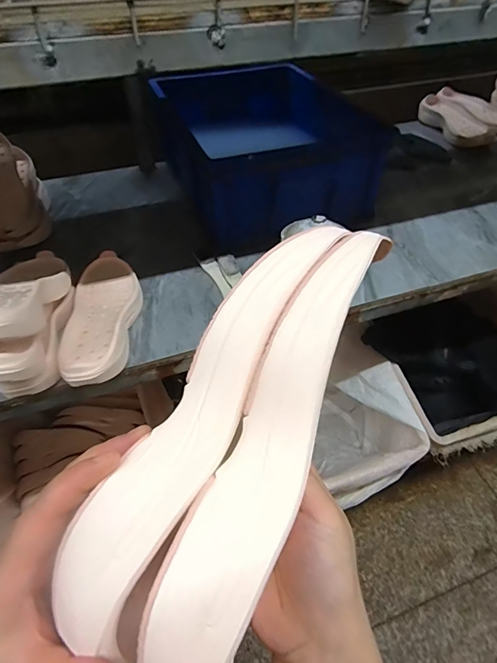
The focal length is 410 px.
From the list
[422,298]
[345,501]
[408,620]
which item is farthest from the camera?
[408,620]

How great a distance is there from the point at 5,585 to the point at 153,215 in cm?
76.0

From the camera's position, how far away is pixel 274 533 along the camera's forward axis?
0.577ft

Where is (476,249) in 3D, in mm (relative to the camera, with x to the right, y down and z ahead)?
(421, -151, 762)

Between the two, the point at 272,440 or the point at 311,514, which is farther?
the point at 311,514

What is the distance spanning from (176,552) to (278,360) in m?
0.094

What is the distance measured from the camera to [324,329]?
0.198m

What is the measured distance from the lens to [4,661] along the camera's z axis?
0.184 metres

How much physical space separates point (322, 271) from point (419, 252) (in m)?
0.628

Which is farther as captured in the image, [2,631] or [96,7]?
[96,7]

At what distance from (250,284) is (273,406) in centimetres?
6.3

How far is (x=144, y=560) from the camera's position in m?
0.180

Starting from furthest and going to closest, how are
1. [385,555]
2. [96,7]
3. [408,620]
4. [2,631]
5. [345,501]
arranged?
1. [385,555]
2. [408,620]
3. [345,501]
4. [96,7]
5. [2,631]

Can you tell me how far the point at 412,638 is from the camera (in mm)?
1118

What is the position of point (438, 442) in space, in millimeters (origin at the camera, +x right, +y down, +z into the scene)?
(456, 266, 991)

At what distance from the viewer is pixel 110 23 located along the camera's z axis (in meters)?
0.312

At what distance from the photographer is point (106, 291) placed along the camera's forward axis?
66.1 cm

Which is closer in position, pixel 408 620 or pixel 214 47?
pixel 214 47

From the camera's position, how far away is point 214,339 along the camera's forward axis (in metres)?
0.213

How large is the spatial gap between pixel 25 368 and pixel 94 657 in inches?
14.01

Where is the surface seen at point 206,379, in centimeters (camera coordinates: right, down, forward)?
(-2.2, 2.5, 21.3)

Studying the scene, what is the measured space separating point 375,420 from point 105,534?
105.6 cm

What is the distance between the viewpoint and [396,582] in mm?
1212
